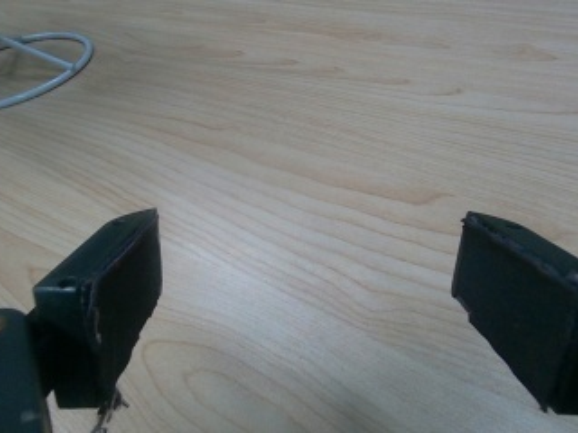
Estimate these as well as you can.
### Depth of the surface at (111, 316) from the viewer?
2.7 in.

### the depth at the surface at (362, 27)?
13.0 in.

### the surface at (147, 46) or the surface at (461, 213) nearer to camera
The surface at (461, 213).

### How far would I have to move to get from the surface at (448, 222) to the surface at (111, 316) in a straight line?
6.0 in.

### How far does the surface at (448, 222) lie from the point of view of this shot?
7.1 in.

